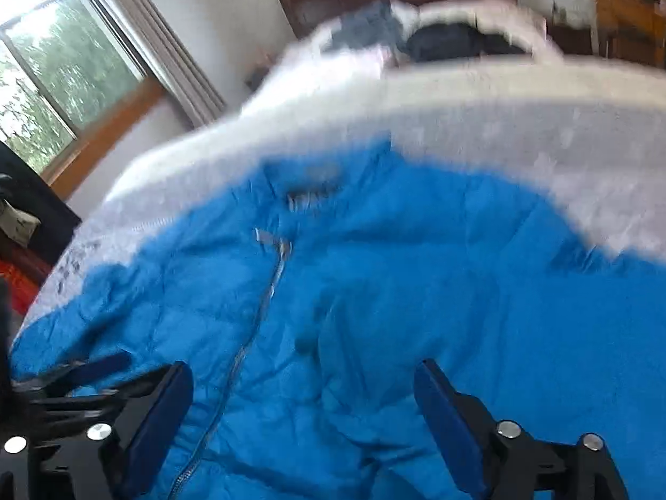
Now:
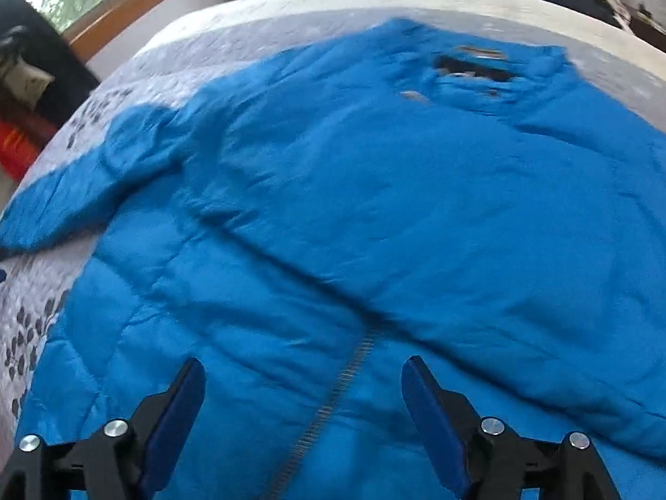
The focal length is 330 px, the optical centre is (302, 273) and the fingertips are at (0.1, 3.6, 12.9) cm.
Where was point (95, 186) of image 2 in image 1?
[78, 331]
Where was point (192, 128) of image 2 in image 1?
[130, 287]
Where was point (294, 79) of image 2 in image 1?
[192, 239]
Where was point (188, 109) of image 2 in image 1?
[129, 271]
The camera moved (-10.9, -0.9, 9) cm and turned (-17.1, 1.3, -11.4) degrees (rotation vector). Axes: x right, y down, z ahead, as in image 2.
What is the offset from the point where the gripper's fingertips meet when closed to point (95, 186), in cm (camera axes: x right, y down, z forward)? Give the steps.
Same point in image 1: (78, 331)
Lens distortion: too large to triangulate
Depth ≈ 26.4 cm
Right of the camera ≈ -19.9 cm
Down from the camera ≈ -8.4 cm
From the fingertips = (right, down, depth) − fingertips = (-19.9, -8.4, 26.4) − (0.1, 3.6, 12.9) = (-20.0, -12.0, 13.5) cm
Between the fingers? no
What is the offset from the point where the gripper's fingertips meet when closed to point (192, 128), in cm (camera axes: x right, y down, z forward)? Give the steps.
Same point in image 1: (130, 287)
Lens distortion: too large to triangulate
Depth ≈ 23.7 cm
Right of the camera ≈ -8.9 cm
Down from the camera ≈ -11.7 cm
From the fingertips = (right, down, depth) − fingertips = (-8.9, -11.7, 23.7) − (0.1, 3.6, 12.9) = (-9.0, -15.3, 10.8) cm
Between the fingers? no
